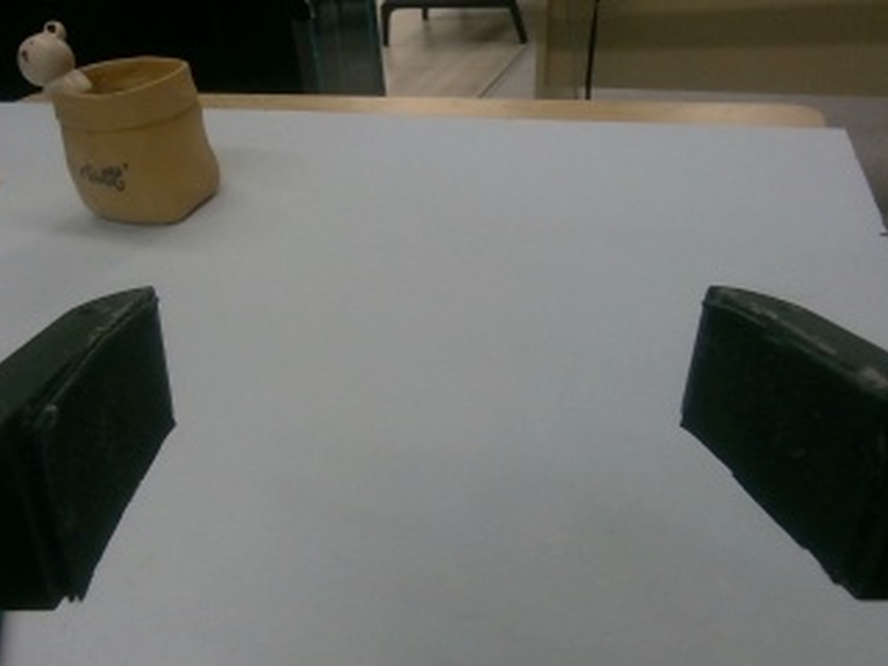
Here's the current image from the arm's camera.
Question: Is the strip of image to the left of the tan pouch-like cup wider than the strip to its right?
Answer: No.

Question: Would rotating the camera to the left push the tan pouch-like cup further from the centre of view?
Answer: No.

